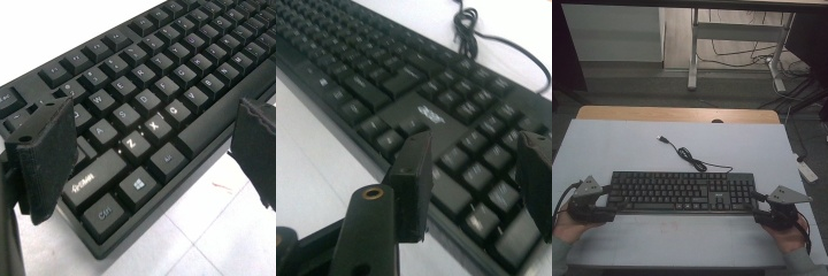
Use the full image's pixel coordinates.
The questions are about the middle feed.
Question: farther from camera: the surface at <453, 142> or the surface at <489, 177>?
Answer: It's the surface at <453, 142>.

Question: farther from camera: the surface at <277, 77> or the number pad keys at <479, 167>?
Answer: It's the surface at <277, 77>.

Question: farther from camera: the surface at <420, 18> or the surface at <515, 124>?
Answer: It's the surface at <420, 18>.

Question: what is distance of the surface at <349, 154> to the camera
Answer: Somewhere near 193 millimetres.

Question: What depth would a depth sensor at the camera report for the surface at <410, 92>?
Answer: I'd say 205 millimetres.

